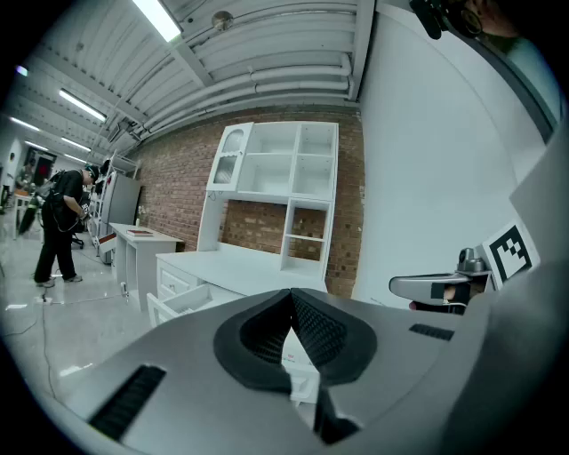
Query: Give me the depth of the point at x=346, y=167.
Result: ~111.8 cm
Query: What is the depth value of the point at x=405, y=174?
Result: ~51.2 cm
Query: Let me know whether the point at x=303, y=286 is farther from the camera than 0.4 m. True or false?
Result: true
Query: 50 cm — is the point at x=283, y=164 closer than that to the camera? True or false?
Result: false
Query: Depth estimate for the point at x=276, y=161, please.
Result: ~101.8 cm
